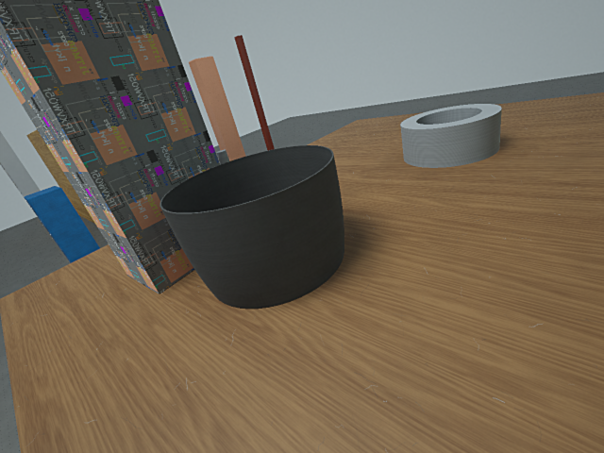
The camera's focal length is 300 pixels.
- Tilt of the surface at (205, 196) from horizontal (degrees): 89°
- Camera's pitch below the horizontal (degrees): 26°
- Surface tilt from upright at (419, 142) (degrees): 0°
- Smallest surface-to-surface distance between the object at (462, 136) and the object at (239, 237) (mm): 167 millimeters
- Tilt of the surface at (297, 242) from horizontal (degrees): 87°
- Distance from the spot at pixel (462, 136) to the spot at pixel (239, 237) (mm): 294 millimeters
